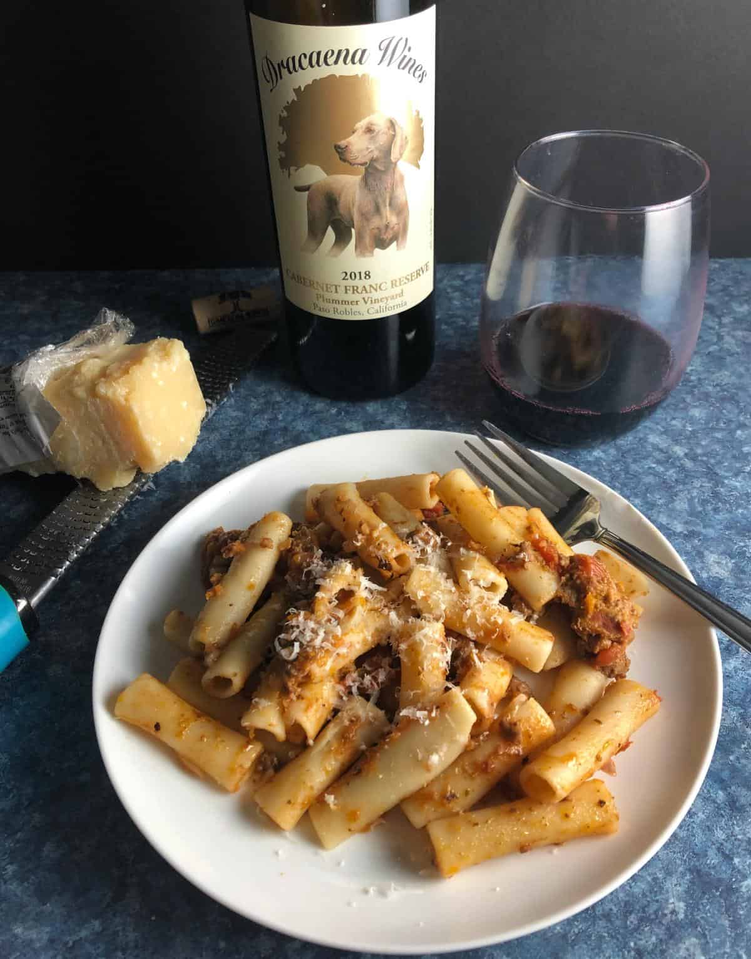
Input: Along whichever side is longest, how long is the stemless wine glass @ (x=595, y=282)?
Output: 13.0 centimeters.
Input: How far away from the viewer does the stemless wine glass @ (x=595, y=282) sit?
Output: 54.2 centimeters.
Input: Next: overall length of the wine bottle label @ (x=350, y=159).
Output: 11.3 centimeters.
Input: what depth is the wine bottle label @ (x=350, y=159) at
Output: 50.5 centimeters.
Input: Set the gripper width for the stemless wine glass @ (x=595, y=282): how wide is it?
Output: 9.0 centimeters.
